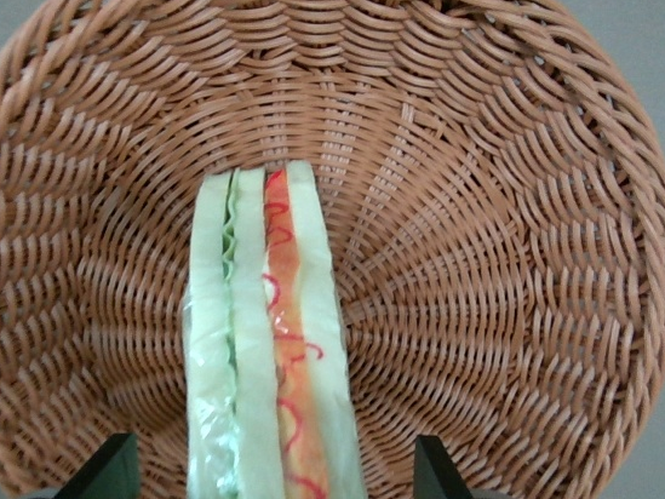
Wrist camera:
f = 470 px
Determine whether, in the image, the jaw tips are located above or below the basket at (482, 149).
In the image, the jaw tips are below the basket at (482, 149).
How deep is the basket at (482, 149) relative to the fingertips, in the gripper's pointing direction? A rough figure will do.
Approximately 2 in.
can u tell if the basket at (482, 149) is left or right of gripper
Right, I think.
